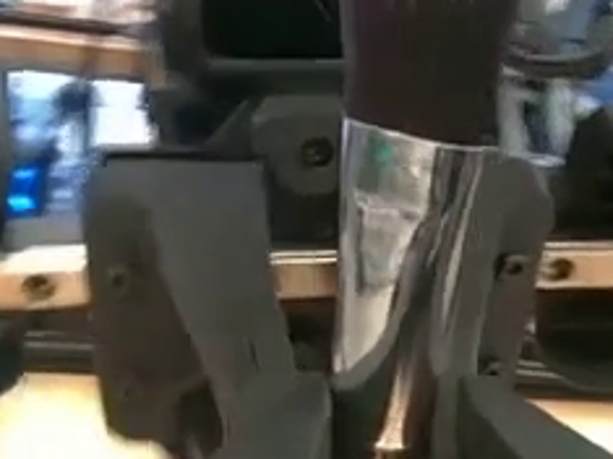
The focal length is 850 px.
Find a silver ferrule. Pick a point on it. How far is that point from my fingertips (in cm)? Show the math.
Where the fingertips would meet: pixel (399, 416), depth: about 11.0 cm
Silver ferrule: pixel (410, 178), depth: about 9.5 cm
Ahead = object depth - fingertip depth = 9.5 - 11.0 = -1.5 cm
Right of the fingertips: about 0.0 cm
Down from the fingertips: about -2.9 cm
Total distance = sqrt(ahead^2 + right^2 + down^2) = sqrt((-1.5)^2 + 0.0^2 + (-2.9)^2) = 3.3 cm
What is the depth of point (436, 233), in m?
0.10
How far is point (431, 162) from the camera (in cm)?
9.4
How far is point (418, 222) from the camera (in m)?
0.10
